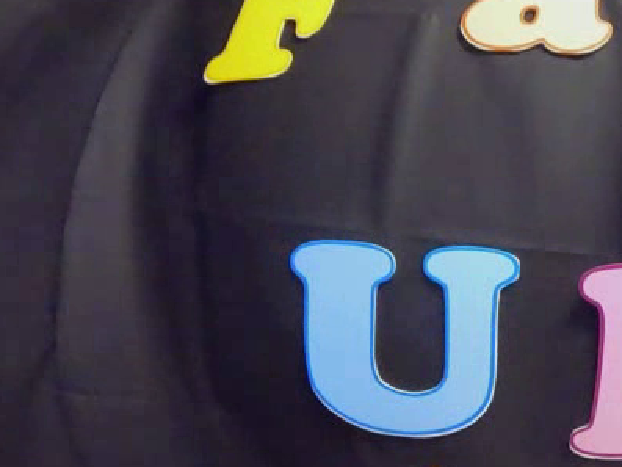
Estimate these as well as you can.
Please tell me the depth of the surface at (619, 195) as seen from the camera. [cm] 55.6 cm
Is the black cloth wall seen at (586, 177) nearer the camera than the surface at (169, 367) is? yes
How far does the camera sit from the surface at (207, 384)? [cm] 85.9 cm
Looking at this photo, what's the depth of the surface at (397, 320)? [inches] 27.1 in
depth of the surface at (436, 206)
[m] 0.679 m
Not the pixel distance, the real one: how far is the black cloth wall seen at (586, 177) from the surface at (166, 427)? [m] 0.859 m
